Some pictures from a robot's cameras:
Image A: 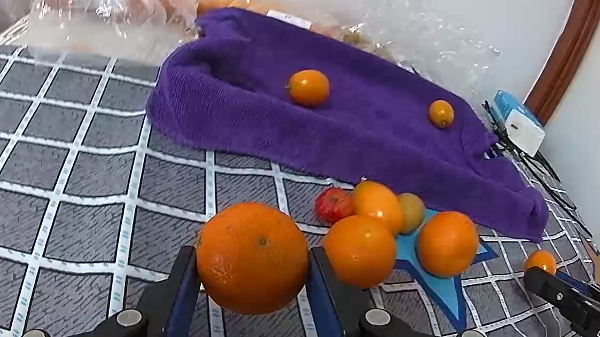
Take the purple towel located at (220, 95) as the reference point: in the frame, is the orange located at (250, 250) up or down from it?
down
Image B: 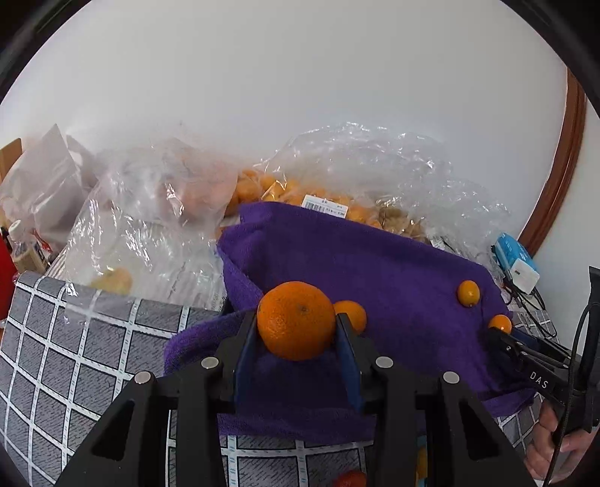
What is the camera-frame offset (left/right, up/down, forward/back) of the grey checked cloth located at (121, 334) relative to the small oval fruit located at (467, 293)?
left by 341 millimetres / down by 14 millimetres / back by 95 millimetres
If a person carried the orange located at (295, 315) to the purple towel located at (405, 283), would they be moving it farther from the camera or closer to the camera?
farther
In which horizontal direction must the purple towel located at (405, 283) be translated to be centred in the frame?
left
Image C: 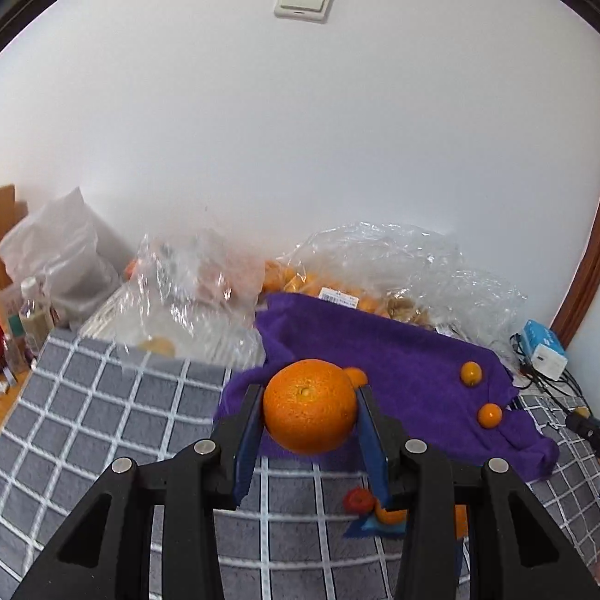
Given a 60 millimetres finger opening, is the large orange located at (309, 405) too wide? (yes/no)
no
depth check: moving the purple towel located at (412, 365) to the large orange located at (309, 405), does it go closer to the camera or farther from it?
closer
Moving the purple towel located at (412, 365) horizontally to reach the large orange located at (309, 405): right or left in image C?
left
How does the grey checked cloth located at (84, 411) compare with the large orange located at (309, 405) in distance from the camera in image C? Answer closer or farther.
farther
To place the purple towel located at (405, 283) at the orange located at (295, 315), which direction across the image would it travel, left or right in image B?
left
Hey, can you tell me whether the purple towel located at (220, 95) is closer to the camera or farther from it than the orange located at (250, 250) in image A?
farther
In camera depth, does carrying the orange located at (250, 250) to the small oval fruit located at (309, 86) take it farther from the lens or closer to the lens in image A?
farther
